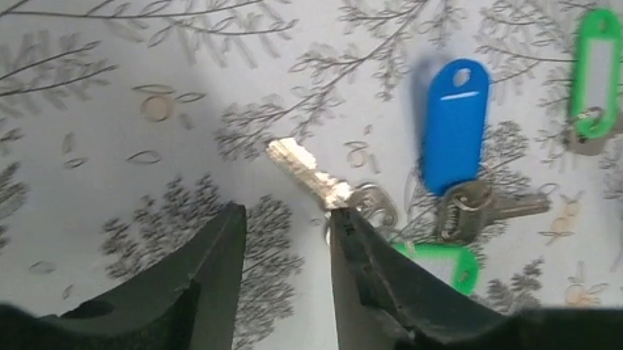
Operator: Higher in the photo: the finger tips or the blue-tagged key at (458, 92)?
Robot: The blue-tagged key at (458, 92).
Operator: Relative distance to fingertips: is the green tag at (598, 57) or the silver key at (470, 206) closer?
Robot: The silver key.
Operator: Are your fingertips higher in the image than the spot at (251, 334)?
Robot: Yes.
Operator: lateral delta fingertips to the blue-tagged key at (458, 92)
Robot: Right 6 centimeters.
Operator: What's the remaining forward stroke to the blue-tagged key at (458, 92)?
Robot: ~4 centimeters.
